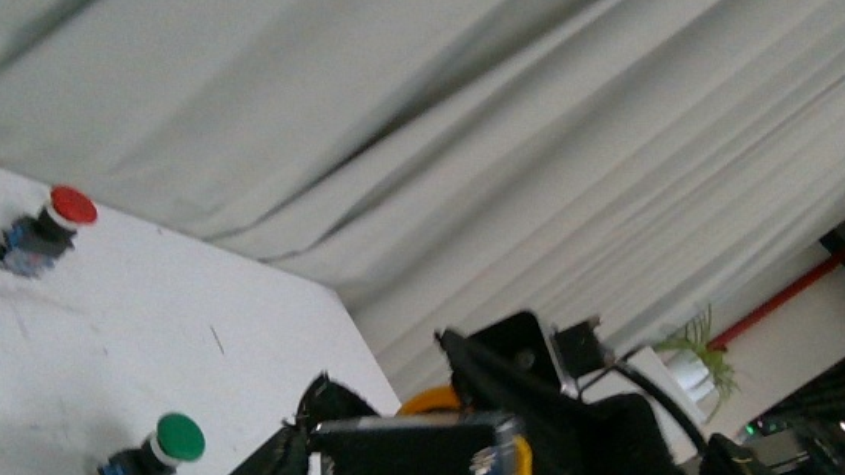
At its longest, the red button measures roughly 8.4 centimetres.
